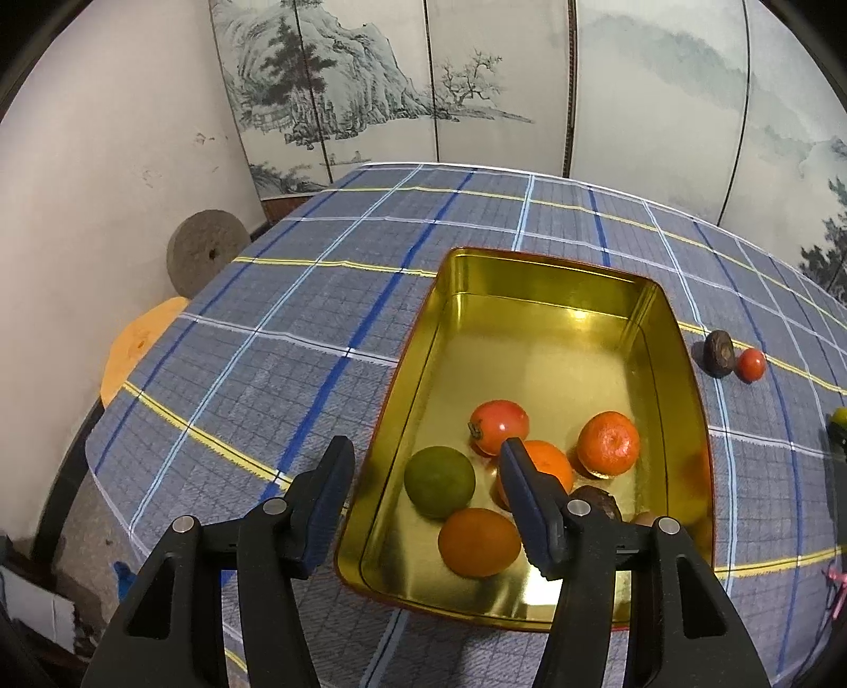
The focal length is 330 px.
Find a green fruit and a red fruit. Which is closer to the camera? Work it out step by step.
Green fruit: pixel (440, 479), depth: about 14.5 cm
Red fruit: pixel (501, 426), depth: about 16.7 cm
Comparison: 14.5 < 16.7
Answer: green fruit
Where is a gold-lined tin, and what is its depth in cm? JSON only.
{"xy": [535, 275], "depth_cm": 24.2}
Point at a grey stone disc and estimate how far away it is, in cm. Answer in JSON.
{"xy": [207, 254], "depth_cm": 120.5}
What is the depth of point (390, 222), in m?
0.385
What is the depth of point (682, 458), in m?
0.142
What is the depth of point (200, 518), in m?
0.162
